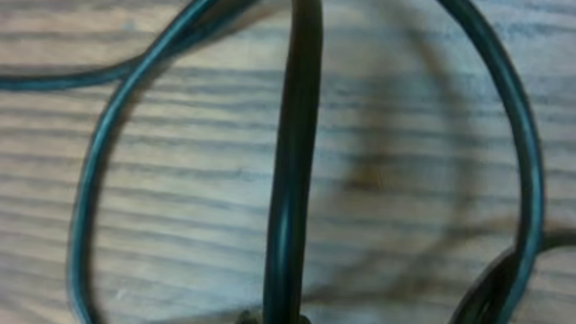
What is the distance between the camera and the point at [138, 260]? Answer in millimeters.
roughly 149 millimetres
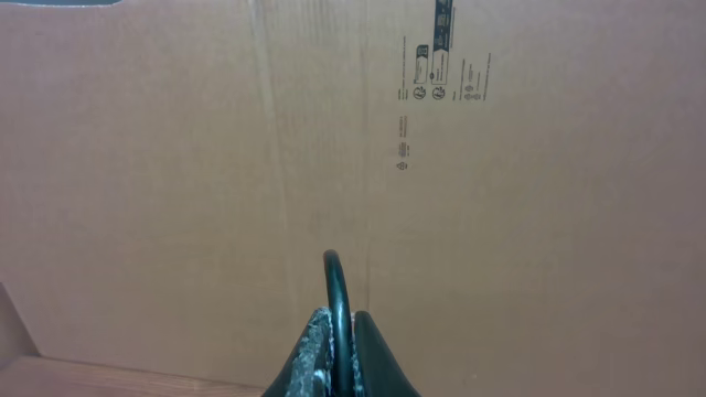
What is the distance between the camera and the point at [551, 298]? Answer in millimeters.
roughly 553 millimetres
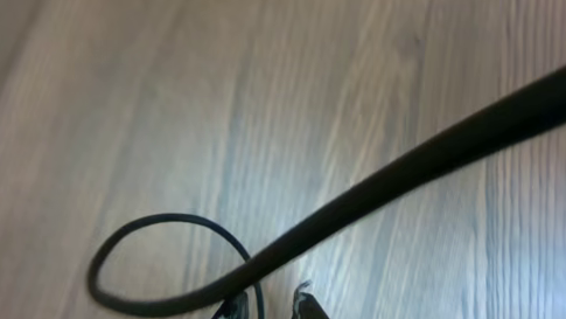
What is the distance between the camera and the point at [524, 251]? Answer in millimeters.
roughly 381 millimetres
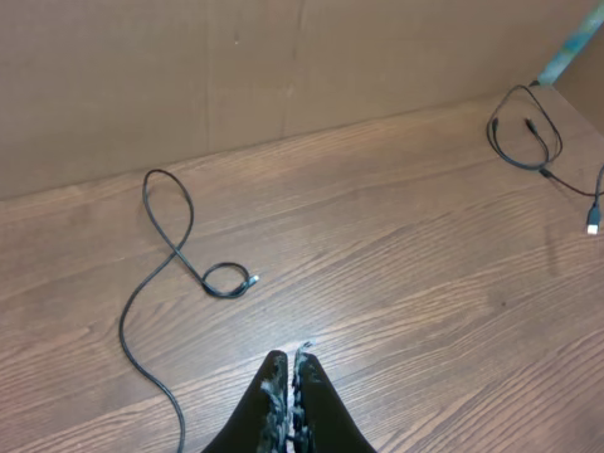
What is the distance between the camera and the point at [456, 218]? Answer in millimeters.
roughly 767 millimetres
